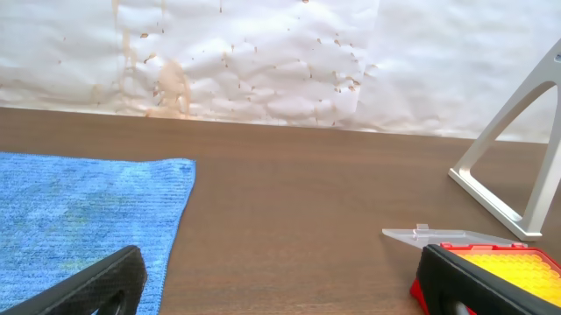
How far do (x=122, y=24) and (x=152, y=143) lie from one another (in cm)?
22.6

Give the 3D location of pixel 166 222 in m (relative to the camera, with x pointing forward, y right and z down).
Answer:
(0.335, -0.127, 0.076)

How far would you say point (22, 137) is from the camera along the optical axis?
0.463 metres

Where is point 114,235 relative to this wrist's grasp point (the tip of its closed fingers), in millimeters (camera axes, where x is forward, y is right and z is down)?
(212, -175, 49)

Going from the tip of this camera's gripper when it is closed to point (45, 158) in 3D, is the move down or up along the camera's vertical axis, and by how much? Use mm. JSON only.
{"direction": "up", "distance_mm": 35}

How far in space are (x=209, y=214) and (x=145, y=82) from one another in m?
0.346

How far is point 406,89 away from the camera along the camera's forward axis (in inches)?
24.70

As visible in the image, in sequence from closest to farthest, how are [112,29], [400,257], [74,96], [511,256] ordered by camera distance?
[511,256], [400,257], [112,29], [74,96]

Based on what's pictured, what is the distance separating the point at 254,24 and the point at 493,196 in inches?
19.83

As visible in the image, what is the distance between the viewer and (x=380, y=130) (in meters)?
0.667

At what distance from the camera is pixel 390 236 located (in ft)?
1.187

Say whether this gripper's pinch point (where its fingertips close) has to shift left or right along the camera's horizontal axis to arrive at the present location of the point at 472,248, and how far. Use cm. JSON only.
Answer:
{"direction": "right", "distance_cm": 20.0}

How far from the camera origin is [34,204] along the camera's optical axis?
13.17 inches

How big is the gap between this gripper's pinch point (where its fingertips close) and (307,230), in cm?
26.9

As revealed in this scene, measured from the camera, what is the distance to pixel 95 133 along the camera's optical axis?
0.505 metres

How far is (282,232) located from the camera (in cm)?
34.8

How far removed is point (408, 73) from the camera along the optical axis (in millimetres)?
612

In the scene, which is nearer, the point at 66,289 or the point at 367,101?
the point at 66,289

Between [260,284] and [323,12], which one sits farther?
[323,12]

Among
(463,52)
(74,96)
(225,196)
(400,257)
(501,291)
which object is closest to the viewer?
(501,291)

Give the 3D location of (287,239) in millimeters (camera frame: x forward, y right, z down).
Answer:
(339, 16, 96)

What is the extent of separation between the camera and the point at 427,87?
0.630m

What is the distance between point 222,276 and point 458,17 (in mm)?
650

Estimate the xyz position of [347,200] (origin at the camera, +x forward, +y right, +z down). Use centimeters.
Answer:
(41.8, 10.7, 6.2)

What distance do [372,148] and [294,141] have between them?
0.539 feet

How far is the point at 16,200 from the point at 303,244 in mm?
346

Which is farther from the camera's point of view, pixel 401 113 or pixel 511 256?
pixel 401 113
